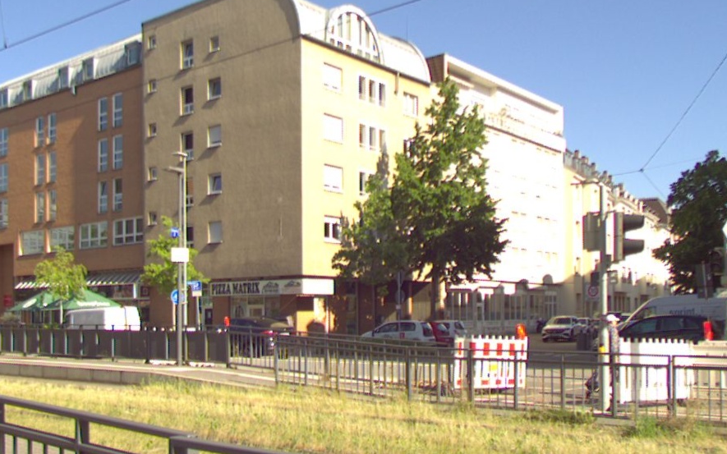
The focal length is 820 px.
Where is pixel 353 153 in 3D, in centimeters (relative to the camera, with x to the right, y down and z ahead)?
(-68, -405, 4715)

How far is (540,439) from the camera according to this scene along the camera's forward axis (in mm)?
9606

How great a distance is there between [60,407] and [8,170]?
178ft

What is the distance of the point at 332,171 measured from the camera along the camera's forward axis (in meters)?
45.6

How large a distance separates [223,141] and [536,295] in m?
33.2

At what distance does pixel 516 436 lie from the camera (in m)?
10.1

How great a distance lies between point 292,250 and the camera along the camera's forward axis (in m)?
43.0

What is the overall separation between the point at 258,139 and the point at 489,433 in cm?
3636

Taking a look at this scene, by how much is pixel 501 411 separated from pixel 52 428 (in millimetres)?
6616

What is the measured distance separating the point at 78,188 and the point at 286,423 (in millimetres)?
49038

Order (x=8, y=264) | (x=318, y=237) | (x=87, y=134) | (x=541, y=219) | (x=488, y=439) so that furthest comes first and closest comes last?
(x=541, y=219), (x=8, y=264), (x=87, y=134), (x=318, y=237), (x=488, y=439)

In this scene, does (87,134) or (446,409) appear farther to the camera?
(87,134)

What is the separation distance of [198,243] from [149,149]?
25.0 ft

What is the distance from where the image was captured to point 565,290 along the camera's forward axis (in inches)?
2859

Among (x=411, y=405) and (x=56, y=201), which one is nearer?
(x=411, y=405)

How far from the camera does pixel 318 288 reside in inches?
1727

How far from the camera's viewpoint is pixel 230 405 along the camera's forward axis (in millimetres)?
13272

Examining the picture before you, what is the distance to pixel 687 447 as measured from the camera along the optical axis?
912 cm

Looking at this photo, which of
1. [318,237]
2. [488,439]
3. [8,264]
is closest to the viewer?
[488,439]

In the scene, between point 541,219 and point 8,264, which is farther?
point 541,219

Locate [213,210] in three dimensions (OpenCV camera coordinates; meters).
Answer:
(-8.65, -0.96, 46.84)

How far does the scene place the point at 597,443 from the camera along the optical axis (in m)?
9.51

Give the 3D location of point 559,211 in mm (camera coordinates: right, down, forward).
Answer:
(16573, -1211, 72947)
